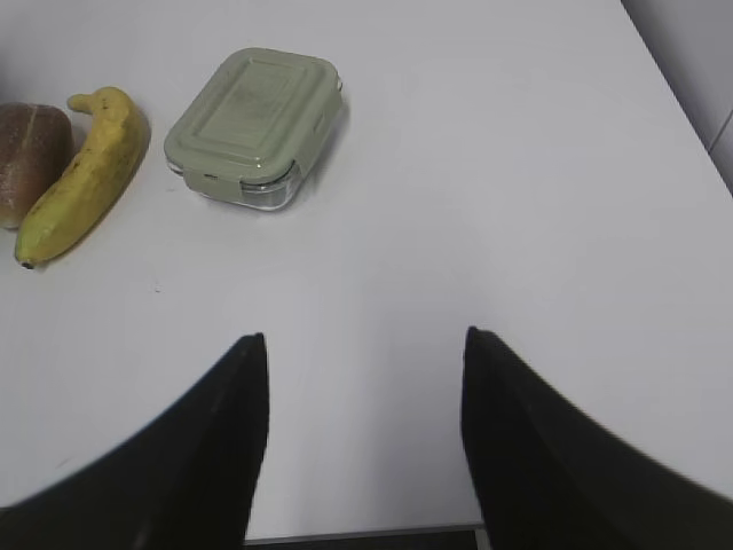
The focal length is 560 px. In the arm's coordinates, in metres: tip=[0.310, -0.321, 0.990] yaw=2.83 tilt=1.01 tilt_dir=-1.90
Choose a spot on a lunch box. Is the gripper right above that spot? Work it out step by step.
Lunch box: pixel (254, 127)
Where the gripper would land: (345, 530)
Offset right in the picture ≈ -0.068 m
Offset up in the picture ≈ 0.262 m
Picture right, in the arm's axes = (cos(yaw), sin(yaw)) = (cos(2.83), sin(2.83)) = (-0.952, 0.307)
Picture up, in the arm's axes = (-sin(yaw), cos(yaw)) = (-0.307, -0.952)
Move = offset right · picture right + offset up · picture up = -0.068 · (-0.952, 0.307) + 0.262 · (-0.307, -0.952) = (-0.016, -0.270) m
Target = tip + move = (0.310, -0.321) + (-0.016, -0.270) = (0.294, -0.591) m
Distance to move = √((-0.016)² + (-0.270)²) = 0.270 m
Lined up (within 0.02 m)? 0.270 ≥ 0.02, so no
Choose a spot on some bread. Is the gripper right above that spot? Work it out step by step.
Bread: pixel (25, 155)
Where the gripper would land: (345, 530)
Offset right in the picture ≈ -0.239 m
Offset up in the picture ≈ 0.255 m
Picture right, in the arm's axes = (cos(yaw), sin(yaw)) = (cos(2.83), sin(2.83)) = (-0.952, 0.307)
Picture up, in the arm's axes = (-sin(yaw), cos(yaw)) = (-0.307, -0.952)
Move = offset right · picture right + offset up · picture up = -0.239 · (-0.952, 0.307) + 0.255 · (-0.307, -0.952) = (0.149, -0.316) m
Target = tip + move = (0.310, -0.321) + (0.149, -0.316) = (0.459, -0.637) m
Distance to move = √(0.149² + (-0.316)²) = 0.349 m
Lined up (within 0.02 m)? 0.349 ≥ 0.02, so no
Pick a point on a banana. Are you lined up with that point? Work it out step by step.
Banana: pixel (84, 172)
Where the gripper would land: (345, 530)
Offset right in the picture ≈ -0.197 m
Offset up in the picture ≈ 0.247 m
Picture right, in the arm's axes = (cos(yaw), sin(yaw)) = (cos(2.83), sin(2.83)) = (-0.952, 0.307)
Picture up, in the arm's axes = (-sin(yaw), cos(yaw)) = (-0.307, -0.952)
Move = offset right · picture right + offset up · picture up = -0.197 · (-0.952, 0.307) + 0.247 · (-0.307, -0.952) = (0.112, -0.296) m
Target = tip + move = (0.310, -0.321) + (0.112, -0.296) = (0.422, -0.617) m
Distance to move = √(0.112² + (-0.296)²) = 0.316 m
Lined up (within 0.02 m)? 0.316 ≥ 0.02, so no
